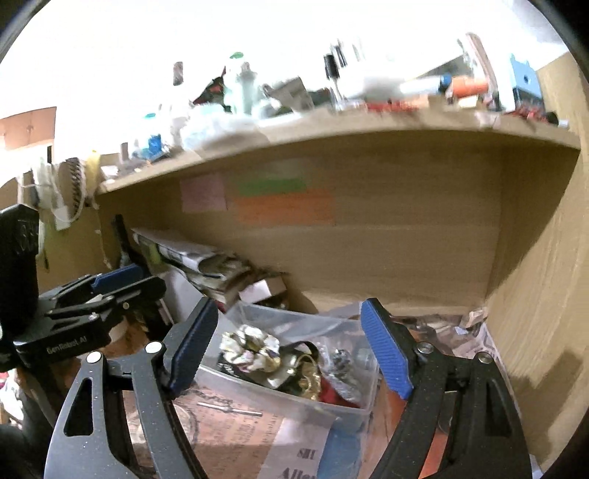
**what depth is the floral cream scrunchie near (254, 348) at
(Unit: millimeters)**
288

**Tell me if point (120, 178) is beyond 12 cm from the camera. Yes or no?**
Yes

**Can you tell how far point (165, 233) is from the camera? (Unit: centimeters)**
52.8

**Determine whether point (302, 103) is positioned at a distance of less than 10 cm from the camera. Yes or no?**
No

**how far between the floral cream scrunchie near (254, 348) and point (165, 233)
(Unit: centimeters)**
40.2

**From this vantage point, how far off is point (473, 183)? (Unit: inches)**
10.9

